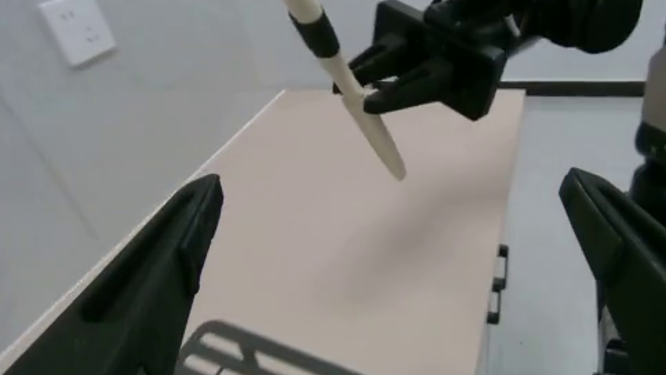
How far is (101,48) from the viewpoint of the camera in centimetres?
75.0

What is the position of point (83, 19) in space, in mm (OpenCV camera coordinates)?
(-379, -254, 733)

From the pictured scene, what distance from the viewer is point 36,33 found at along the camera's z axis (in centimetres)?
66.3

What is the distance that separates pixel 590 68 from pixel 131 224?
7.703 ft

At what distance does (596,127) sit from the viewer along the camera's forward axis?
7.165 feet

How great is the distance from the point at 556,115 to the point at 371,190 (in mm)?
1933

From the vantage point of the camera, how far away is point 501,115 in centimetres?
91.7

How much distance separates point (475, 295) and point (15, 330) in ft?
1.992

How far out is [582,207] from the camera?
0.115 meters

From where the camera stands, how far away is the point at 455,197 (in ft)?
2.390

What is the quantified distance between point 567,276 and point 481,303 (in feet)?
3.796

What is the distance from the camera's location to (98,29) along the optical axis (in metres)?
0.751

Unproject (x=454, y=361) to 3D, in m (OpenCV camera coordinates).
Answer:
(0.133, 0.192, 0.479)

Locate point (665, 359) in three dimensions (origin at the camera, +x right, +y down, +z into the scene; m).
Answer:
(0.065, 0.033, 0.082)

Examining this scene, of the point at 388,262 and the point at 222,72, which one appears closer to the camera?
the point at 388,262

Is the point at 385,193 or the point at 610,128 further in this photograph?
the point at 610,128

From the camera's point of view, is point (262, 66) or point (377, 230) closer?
point (377, 230)

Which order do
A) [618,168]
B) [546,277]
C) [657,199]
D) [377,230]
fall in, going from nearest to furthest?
[657,199] → [377,230] → [546,277] → [618,168]

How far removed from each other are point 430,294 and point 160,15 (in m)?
0.708

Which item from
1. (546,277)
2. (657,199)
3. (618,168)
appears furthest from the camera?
(618,168)

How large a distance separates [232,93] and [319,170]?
35.9cm

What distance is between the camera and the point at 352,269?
2.042 ft

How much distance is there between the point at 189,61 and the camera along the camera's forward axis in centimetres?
95.3
